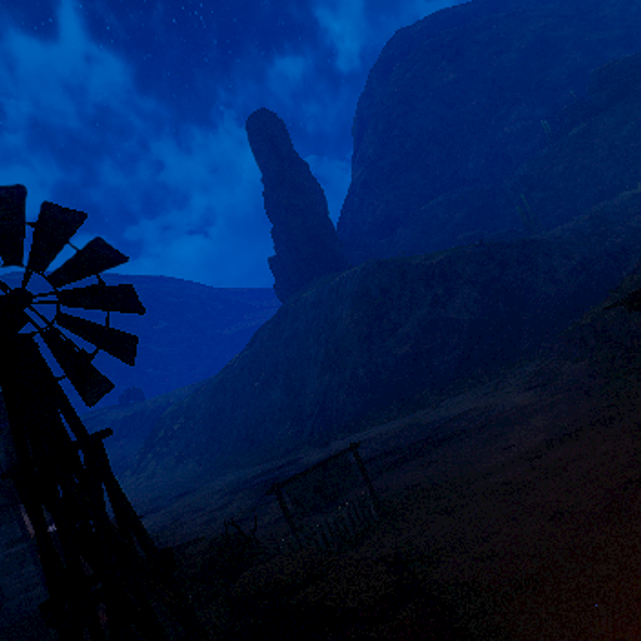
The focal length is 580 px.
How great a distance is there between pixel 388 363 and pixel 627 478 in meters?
33.6

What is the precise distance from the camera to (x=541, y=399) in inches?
970

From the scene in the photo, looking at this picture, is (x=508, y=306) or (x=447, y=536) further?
(x=508, y=306)

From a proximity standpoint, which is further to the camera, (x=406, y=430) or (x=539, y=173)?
(x=539, y=173)

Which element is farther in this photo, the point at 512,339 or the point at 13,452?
the point at 512,339

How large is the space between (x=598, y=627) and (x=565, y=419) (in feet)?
41.1

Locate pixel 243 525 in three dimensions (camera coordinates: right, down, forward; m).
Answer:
(-3.31, 9.17, 26.34)

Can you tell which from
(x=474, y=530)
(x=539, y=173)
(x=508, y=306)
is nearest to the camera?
(x=474, y=530)

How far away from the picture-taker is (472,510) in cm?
1504

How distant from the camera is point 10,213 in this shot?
6942 mm

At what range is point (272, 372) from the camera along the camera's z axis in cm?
6457

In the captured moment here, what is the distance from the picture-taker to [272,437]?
55.8 m

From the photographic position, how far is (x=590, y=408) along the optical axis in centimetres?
1966

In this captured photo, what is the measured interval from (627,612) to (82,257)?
8940mm

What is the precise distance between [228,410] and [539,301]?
121 feet

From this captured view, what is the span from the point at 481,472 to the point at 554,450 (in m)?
2.39

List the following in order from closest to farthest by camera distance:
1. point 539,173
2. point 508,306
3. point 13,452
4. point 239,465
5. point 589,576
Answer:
point 589,576, point 13,452, point 508,306, point 239,465, point 539,173

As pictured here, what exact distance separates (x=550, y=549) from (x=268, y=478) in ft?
90.5

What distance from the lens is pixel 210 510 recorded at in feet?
113

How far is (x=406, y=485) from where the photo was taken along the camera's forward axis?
806 inches

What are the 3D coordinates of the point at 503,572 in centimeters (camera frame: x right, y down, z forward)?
(359, 488, 1102)

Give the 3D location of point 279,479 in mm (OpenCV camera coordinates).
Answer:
(-2221, 9396, 34578)

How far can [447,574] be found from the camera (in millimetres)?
12087
